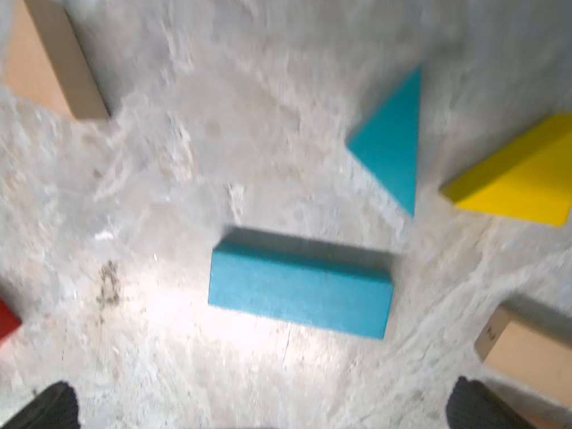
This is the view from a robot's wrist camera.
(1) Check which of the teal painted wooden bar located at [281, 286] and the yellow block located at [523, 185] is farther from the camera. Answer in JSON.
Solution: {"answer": "teal painted wooden bar"}
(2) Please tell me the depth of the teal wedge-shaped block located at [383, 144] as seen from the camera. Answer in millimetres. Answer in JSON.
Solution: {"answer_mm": 157}
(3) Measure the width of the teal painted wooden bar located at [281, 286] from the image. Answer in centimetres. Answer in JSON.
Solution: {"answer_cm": 3.0}
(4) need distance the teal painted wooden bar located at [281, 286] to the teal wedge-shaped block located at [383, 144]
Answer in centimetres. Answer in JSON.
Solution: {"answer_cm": 7.9}
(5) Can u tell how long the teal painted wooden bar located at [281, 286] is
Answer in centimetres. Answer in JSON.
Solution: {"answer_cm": 8.8}
